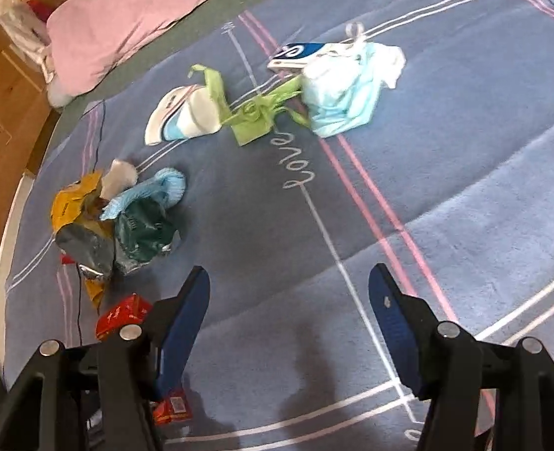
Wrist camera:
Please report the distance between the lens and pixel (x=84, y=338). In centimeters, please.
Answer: Roughly 26.6 cm.
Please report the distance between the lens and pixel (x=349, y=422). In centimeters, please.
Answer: Roughly 14.9 cm.
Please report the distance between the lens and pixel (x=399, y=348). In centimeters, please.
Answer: Roughly 8.2 cm.
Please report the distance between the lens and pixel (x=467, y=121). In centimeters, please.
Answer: Roughly 19.0 cm.
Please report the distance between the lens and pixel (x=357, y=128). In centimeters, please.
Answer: Roughly 23.3 cm.
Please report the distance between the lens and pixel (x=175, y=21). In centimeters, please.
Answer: Roughly 60.2 cm.
